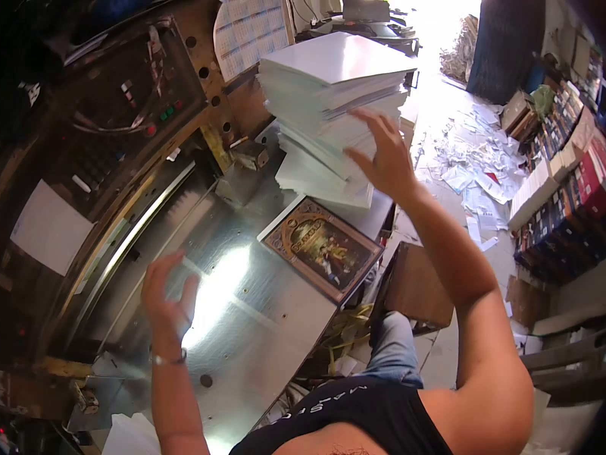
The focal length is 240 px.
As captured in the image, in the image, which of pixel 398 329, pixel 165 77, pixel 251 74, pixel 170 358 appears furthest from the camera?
pixel 398 329

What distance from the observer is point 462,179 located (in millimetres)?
1508

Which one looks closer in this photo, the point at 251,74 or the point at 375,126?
the point at 375,126

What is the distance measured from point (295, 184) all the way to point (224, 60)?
0.432 m

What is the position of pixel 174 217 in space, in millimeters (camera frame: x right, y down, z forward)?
(-565, -44, 922)

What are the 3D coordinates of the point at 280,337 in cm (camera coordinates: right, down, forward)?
(-10.1, 53.5, 105.5)

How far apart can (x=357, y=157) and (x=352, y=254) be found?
13.11 inches

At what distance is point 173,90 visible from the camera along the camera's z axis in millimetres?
350

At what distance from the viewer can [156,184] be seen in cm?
55.0

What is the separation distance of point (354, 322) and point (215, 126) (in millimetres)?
1168

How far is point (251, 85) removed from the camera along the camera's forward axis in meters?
0.578

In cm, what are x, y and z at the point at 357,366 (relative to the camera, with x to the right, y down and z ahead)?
(31.1, 75.3, 109.1)

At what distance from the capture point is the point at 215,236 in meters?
0.869

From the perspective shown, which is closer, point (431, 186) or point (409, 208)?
point (409, 208)

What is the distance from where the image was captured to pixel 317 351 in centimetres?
115.8

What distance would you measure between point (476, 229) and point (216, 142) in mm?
1656

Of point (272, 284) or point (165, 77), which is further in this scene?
point (272, 284)

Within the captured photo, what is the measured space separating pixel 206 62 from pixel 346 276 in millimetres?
642

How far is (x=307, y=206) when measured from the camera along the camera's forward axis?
0.712 m

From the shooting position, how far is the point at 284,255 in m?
0.651

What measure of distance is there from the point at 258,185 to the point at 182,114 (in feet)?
1.298

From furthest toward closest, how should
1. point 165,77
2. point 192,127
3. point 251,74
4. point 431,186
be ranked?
1. point 431,186
2. point 251,74
3. point 192,127
4. point 165,77

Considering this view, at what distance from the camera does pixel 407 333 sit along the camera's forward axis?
2.033ft
